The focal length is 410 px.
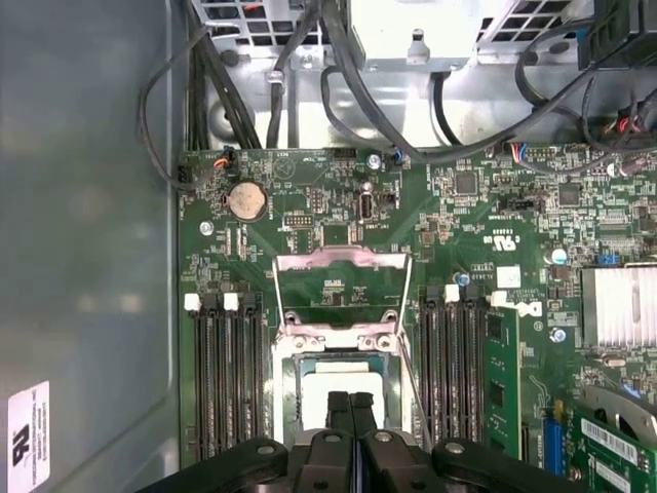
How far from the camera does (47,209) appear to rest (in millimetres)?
121

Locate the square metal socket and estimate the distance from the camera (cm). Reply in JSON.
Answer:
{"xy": [283, 385], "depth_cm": 22.3}

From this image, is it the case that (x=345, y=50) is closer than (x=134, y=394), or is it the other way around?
(x=345, y=50)

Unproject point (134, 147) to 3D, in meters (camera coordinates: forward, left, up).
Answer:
(0.185, 0.087, 0.047)

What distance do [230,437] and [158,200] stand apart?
133mm

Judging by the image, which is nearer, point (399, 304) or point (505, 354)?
point (505, 354)

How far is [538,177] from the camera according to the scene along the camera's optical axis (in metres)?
0.228

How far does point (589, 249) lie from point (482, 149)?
0.083 m

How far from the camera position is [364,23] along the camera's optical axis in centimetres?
14.8

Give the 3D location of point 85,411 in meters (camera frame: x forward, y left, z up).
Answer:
(0.144, 0.086, -0.057)

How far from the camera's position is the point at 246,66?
0.249 meters

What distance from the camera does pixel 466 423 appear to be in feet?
0.725

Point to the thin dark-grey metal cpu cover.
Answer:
(341, 253)

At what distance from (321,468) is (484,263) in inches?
6.57

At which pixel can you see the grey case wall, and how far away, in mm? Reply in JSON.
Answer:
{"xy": [81, 204], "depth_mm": 141}

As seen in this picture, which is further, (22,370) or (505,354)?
(505,354)

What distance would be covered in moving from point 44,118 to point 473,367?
0.218 metres

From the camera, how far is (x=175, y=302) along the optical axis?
224 mm

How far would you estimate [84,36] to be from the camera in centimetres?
14.4

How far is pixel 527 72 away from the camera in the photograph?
24.4cm
